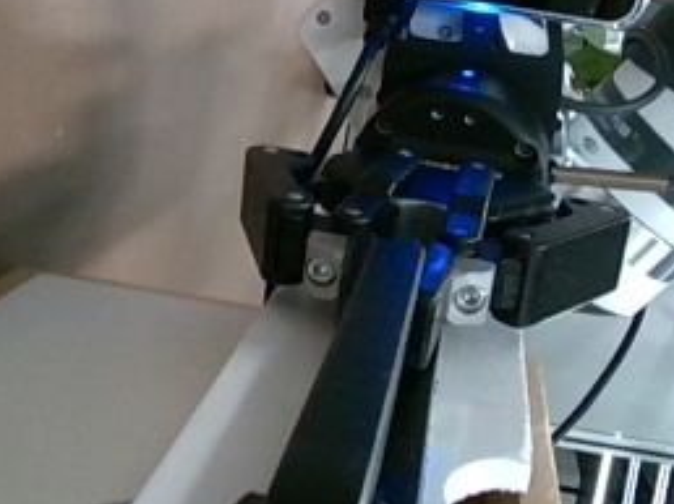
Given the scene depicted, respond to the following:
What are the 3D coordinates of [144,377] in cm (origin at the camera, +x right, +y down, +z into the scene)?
(-5.9, 3.8, 32.0)

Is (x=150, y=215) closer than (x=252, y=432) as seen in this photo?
No

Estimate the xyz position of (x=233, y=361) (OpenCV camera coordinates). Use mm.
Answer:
(-23, 24, 229)

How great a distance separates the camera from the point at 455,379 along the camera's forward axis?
23.7 cm

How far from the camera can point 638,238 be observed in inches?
20.73

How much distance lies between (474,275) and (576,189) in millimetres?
233

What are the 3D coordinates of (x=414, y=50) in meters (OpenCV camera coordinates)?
(0.025, -0.066, 0.326)

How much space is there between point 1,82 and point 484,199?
7.47 inches

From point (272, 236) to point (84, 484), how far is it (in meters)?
0.08

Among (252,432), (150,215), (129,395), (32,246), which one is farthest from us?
(150,215)

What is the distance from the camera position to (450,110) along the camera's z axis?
301 millimetres

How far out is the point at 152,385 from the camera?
0.31m

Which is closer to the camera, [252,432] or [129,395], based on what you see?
[252,432]

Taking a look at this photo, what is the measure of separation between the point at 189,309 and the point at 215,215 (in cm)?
35.7

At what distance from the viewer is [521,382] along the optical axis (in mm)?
243

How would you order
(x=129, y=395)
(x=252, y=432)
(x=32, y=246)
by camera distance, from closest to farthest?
(x=252, y=432) < (x=129, y=395) < (x=32, y=246)

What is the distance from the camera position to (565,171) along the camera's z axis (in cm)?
45.1

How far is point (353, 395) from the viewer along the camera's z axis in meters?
0.17

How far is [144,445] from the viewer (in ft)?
0.91

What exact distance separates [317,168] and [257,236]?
3.3cm

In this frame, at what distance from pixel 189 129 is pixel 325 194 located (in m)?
0.35

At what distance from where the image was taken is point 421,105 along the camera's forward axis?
304 mm
